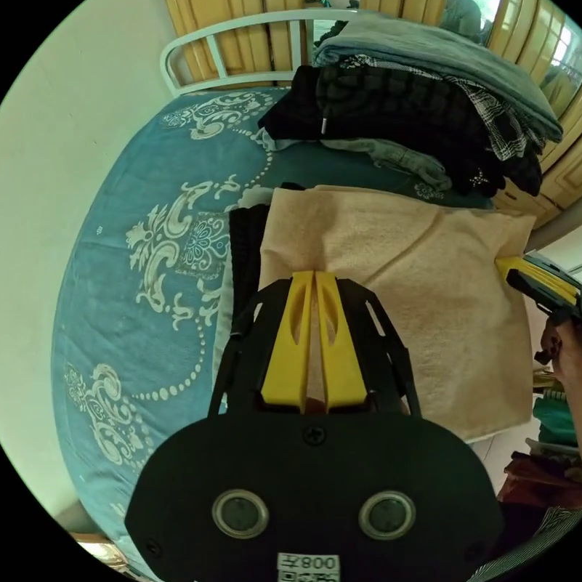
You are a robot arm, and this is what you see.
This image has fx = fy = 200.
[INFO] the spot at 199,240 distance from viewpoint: 36 cm.
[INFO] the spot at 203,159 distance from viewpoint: 41 cm.
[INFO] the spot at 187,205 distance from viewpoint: 38 cm.
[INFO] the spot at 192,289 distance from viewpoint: 34 cm.
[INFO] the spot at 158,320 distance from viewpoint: 33 cm.
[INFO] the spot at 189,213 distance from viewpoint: 37 cm.
